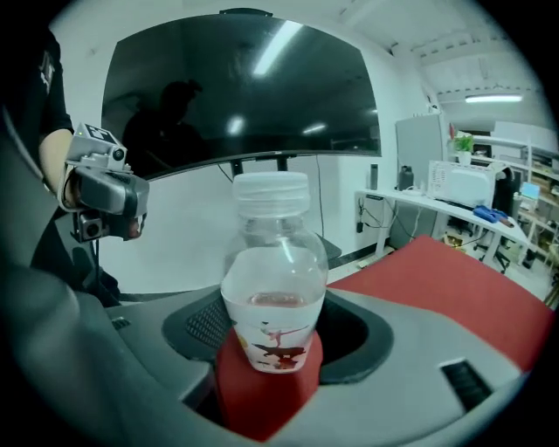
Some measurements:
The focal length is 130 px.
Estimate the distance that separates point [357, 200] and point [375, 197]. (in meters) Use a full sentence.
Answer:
The vector from point [357, 200] to point [375, 197] has a length of 0.212 m.
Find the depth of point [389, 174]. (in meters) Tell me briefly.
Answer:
From the lens, point [389, 174] is about 1.103 m away.
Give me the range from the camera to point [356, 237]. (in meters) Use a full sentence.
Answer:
From the look of it, point [356, 237] is 1.213 m from the camera.
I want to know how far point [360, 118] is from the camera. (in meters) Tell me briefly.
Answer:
The distance between the lens and point [360, 118] is 0.466 m.
